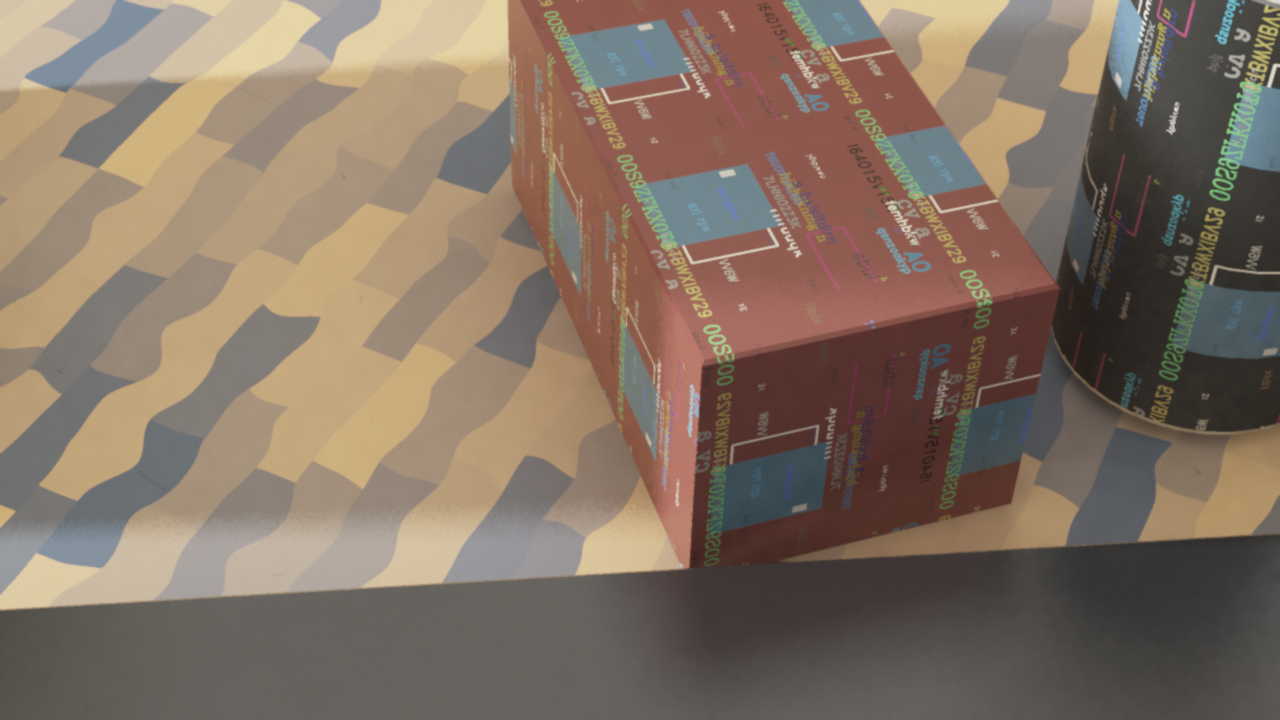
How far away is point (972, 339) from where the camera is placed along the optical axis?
41.1cm

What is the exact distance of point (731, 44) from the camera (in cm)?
46.2

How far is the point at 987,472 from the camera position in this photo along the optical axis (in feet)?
1.452

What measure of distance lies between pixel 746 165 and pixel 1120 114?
78 millimetres

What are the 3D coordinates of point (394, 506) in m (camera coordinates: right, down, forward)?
(-0.053, 0.032, 0.450)

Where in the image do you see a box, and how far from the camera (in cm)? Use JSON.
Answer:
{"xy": [775, 268], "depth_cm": 40.9}

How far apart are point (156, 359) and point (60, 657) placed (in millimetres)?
96

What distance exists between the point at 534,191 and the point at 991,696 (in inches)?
6.81

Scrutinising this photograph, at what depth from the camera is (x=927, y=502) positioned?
1.454ft

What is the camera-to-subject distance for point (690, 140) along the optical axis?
438 millimetres

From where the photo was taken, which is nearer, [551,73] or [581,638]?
[581,638]

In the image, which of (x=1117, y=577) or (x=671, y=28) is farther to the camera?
(x=671, y=28)

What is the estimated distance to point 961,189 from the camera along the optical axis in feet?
1.405

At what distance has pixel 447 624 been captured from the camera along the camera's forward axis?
41.2 cm

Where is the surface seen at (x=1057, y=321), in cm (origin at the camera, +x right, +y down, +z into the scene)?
(9.7, -0.9, 48.2)

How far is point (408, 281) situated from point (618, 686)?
0.455 ft

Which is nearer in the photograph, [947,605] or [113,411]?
[947,605]

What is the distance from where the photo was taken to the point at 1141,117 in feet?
1.392
